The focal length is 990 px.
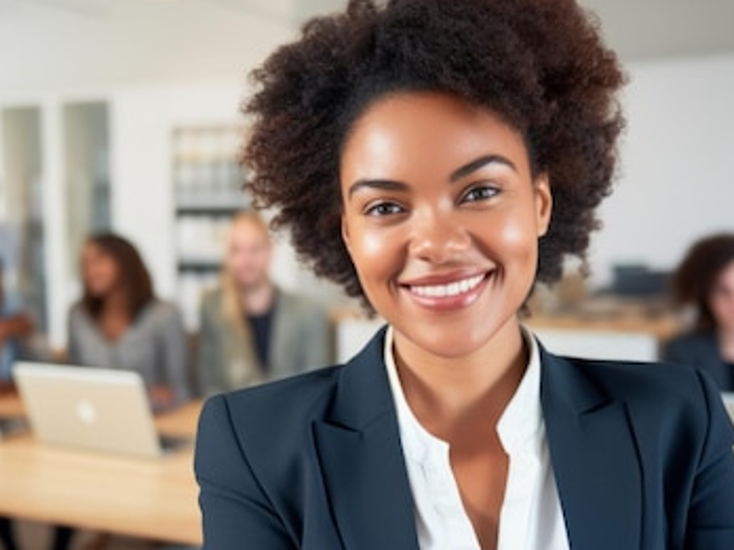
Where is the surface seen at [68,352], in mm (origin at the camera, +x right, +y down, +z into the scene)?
(-1130, 295, 3663)

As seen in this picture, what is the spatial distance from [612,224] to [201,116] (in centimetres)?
272

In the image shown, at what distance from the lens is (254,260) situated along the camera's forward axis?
12.2ft

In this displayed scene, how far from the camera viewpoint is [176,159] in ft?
21.3

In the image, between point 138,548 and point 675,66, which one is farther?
point 675,66

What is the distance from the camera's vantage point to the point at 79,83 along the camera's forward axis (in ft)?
22.6

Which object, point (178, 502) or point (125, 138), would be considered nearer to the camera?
point (178, 502)

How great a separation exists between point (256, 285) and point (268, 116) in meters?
2.60

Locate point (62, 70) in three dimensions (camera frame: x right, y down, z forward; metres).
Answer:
(-2.16, -1.45, 6.94)

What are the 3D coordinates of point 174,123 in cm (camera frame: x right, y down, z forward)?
(-127, -99, 644)

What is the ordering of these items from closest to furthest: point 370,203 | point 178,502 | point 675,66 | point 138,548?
point 370,203 → point 178,502 → point 138,548 → point 675,66

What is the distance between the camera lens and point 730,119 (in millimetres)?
6047

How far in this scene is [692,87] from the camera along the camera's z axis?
6.09 meters

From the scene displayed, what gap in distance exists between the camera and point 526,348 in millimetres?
1231

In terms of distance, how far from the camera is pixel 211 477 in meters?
1.18

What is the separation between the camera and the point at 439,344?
1075mm

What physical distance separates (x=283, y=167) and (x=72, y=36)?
20.4ft

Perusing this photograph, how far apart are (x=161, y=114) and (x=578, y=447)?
18.6 feet

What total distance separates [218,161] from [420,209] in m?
5.48

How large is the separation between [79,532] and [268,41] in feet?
11.7

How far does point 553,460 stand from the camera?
1153 mm

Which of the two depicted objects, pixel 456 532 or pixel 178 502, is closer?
pixel 456 532

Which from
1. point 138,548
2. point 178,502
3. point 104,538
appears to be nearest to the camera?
point 178,502
